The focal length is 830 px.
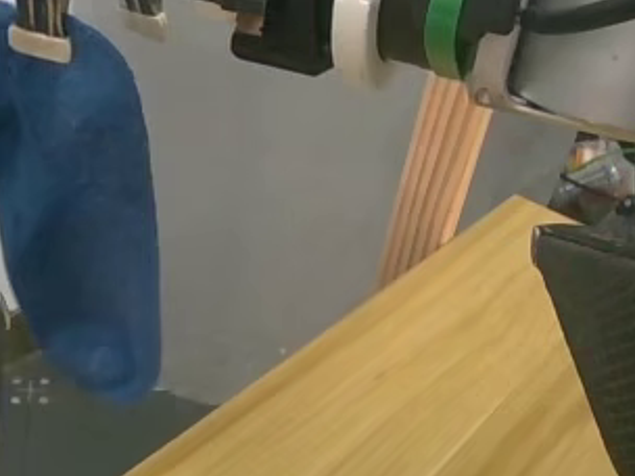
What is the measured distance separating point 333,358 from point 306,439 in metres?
0.07

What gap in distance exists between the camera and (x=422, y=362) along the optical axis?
1.556 ft

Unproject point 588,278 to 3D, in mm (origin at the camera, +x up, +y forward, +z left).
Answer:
(-5, 99, -31)

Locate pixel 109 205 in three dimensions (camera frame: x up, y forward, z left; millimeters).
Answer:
(13, 318, 82)

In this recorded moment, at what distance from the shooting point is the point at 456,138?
1.839 ft

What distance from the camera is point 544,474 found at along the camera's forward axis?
0.42 metres

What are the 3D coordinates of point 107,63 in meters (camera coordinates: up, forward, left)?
(0.062, 0.287, 0.075)

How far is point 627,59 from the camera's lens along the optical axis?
212 mm

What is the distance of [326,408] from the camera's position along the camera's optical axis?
1.396 feet

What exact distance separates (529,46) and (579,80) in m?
0.01

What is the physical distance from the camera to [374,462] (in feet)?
1.32

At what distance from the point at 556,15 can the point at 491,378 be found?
29.7cm

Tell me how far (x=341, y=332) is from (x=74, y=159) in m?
0.23

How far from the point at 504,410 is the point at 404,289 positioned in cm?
10.9

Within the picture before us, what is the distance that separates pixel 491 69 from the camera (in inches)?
8.75

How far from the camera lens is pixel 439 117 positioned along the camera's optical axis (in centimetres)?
56.1

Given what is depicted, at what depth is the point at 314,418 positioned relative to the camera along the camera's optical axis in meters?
0.42
